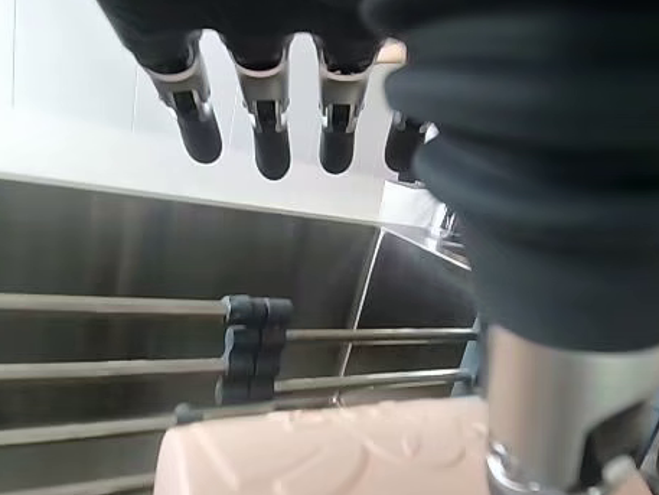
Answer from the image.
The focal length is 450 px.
Q: Depth of pixel (351,427) from the viewer?
[a] 0.110 metres
[b] 0.062 metres
[c] 0.035 metres
[d] 0.020 metres
A: [a] 0.110 metres
Q: I want to know how far pixel (463,237) is from the camera.
[a] 0.031 metres
[b] 0.008 metres
[c] 0.064 metres
[d] 0.015 metres
A: [c] 0.064 metres
Q: What distance separates pixel (333,153) from the camera?
[a] 0.193 metres
[b] 0.109 metres
A: [a] 0.193 metres
Q: Camera-to-pixel (228,18) range?
[a] 0.050 metres
[b] 0.082 metres
A: [b] 0.082 metres
Q: Estimate the distance that separates pixel (514,97) and pixel (228,18).
[a] 0.040 metres
[b] 0.057 metres
[c] 0.080 metres
[d] 0.028 metres
A: [b] 0.057 metres
Q: How far is pixel (189,116) from pixel (463,237)?
[a] 0.255 metres
[b] 0.128 metres
A: [b] 0.128 metres
Q: How far off is pixel (189,116) from whoever took this picture?
[a] 0.105 metres
[b] 0.069 metres
[c] 0.161 metres
[d] 0.045 metres
A: [c] 0.161 metres
